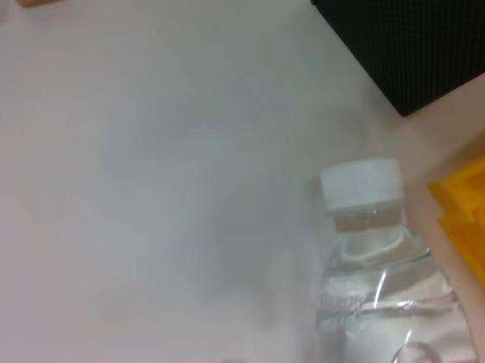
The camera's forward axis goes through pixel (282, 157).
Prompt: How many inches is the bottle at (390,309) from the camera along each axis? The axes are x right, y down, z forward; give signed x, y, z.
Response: (1.6, 2.3, 8.0)

